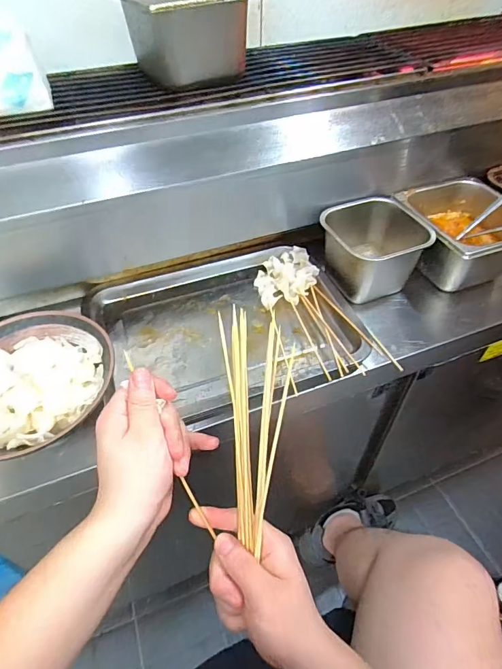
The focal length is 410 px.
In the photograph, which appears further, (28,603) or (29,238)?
(29,238)

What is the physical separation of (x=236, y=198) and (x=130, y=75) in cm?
22.9

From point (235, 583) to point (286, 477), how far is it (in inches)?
21.38

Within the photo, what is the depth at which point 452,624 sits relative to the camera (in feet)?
1.31

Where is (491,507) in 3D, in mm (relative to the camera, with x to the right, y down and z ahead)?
(622, 448, 1052)

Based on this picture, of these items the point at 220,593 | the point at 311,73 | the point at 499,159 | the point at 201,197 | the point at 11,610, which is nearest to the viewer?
the point at 11,610

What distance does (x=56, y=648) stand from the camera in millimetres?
282

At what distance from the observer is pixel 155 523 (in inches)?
13.06

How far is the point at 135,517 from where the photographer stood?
12.28 inches

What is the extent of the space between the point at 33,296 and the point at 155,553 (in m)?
0.77

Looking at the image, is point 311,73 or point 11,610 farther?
point 311,73

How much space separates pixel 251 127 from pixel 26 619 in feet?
1.80

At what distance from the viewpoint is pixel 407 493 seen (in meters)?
1.13

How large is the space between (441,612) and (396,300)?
15.29 inches

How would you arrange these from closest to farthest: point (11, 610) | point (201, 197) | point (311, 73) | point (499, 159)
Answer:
point (11, 610), point (311, 73), point (201, 197), point (499, 159)

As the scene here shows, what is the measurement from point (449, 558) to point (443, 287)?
1.180ft

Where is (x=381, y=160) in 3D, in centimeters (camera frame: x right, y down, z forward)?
(23.9, -32.0, 74.7)

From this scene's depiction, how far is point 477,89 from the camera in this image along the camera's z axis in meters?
0.61

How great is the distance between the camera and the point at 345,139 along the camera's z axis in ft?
1.83

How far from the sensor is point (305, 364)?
529 millimetres

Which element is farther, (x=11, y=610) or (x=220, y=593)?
(x=220, y=593)

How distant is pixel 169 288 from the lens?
621 millimetres

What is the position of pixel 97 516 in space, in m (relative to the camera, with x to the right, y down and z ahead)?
(-0.119, 0.141, 0.315)
